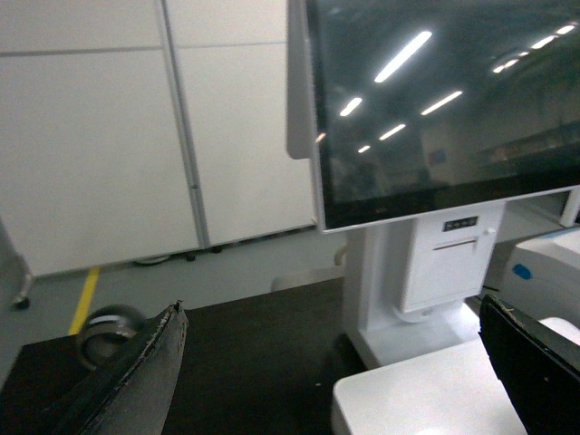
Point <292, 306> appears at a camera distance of 26 inches.
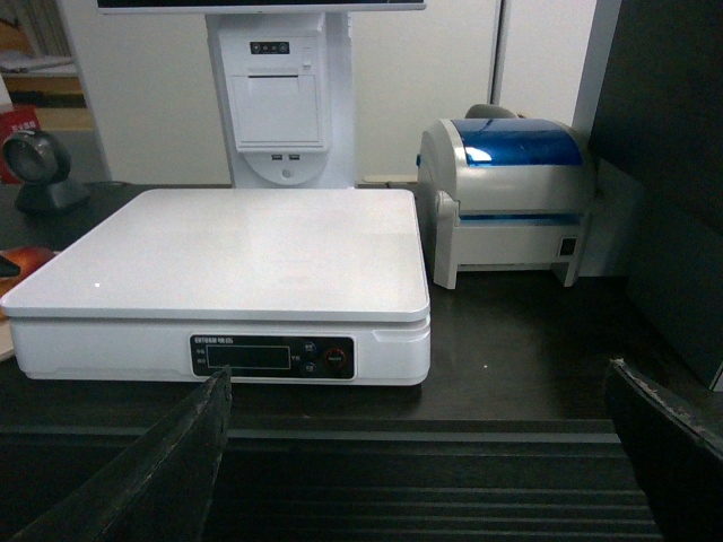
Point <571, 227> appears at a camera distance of 20 inches.
